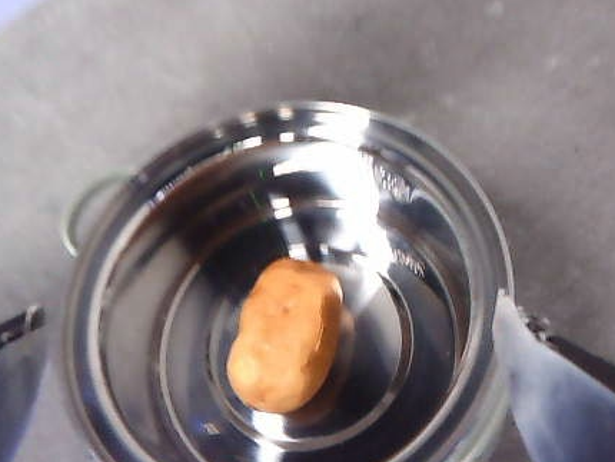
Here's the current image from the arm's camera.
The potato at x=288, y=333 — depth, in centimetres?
About 35.7 cm.
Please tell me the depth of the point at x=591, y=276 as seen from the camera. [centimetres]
About 44.4 cm.
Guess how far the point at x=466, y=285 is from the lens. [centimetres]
About 33.8 cm.
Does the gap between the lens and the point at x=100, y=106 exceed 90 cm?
No.
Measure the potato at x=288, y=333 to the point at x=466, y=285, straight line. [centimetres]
About 9.9 cm.
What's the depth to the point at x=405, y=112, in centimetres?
About 54.0 cm.
